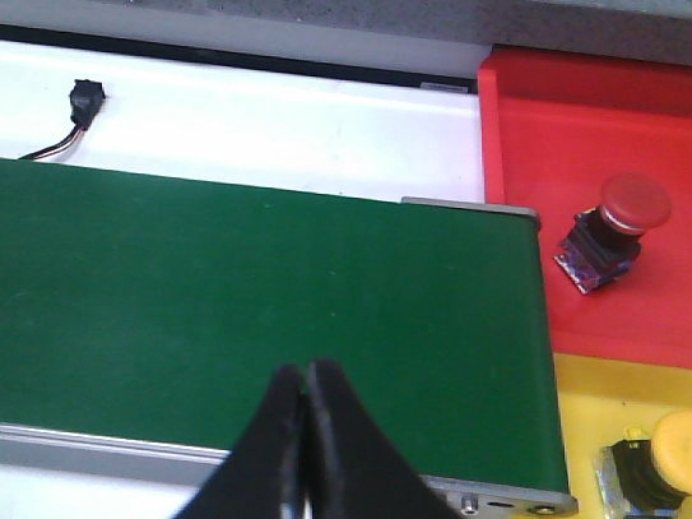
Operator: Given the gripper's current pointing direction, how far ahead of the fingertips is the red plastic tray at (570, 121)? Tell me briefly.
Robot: Something like 38.0 centimetres.
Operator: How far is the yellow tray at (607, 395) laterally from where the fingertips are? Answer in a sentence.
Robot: That's 16.9 centimetres to the right.
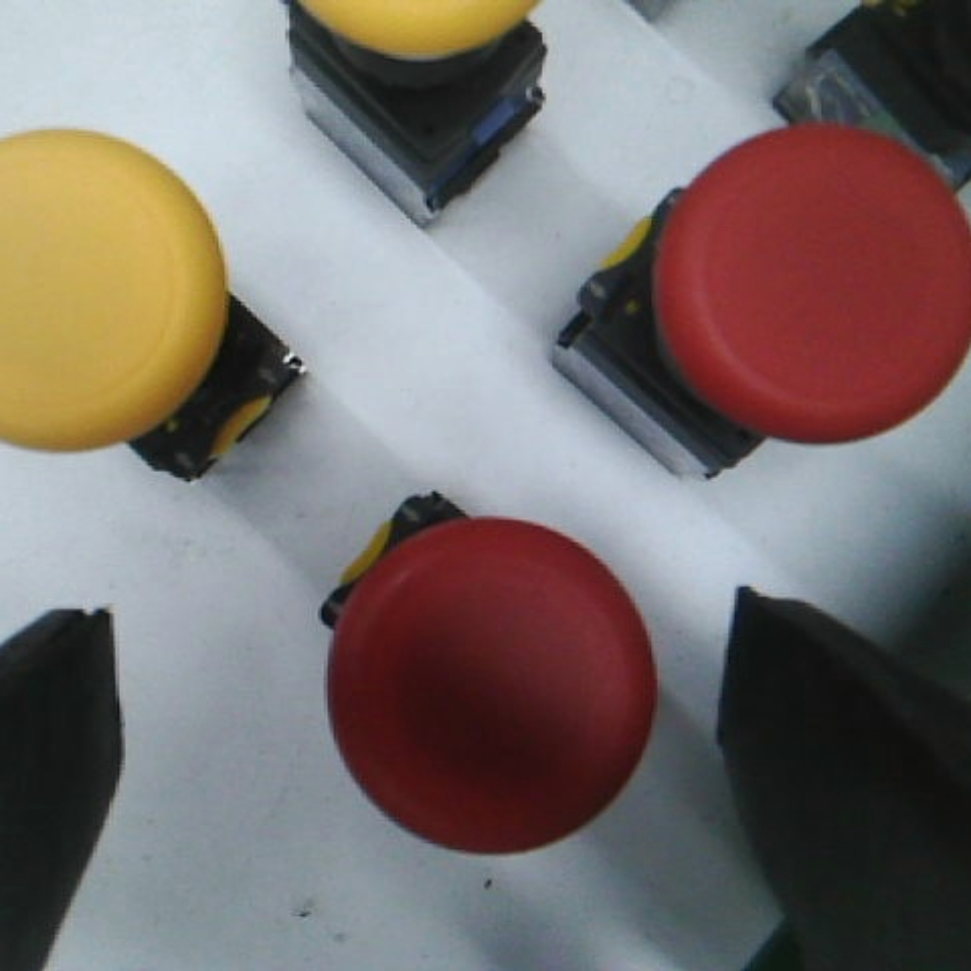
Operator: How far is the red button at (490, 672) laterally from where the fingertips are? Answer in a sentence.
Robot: That's 0.9 centimetres to the right.
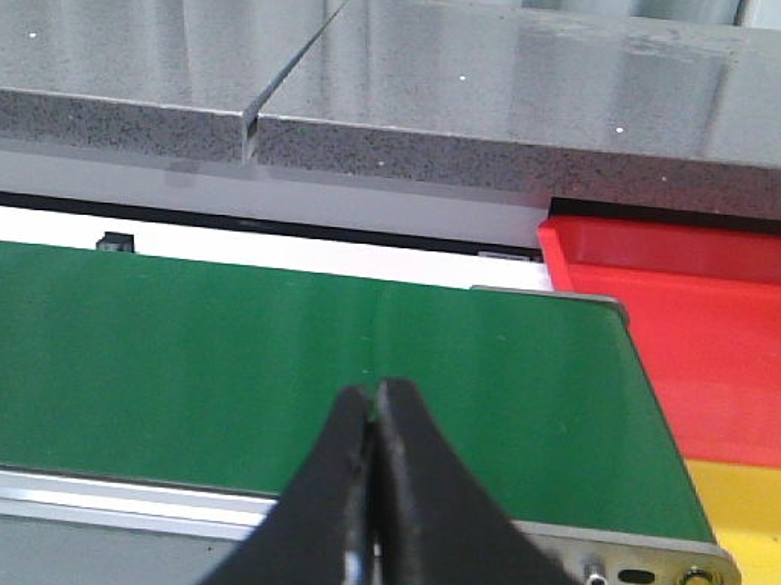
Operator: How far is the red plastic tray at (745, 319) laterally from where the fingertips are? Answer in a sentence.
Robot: That's 24.5 centimetres to the right.
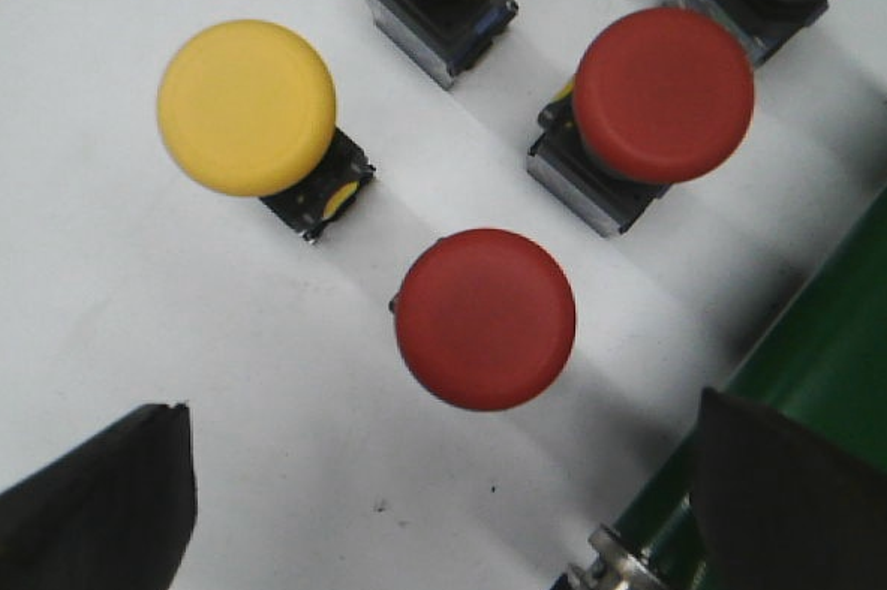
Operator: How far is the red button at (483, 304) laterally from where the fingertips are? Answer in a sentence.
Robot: That's 0.9 centimetres to the right.
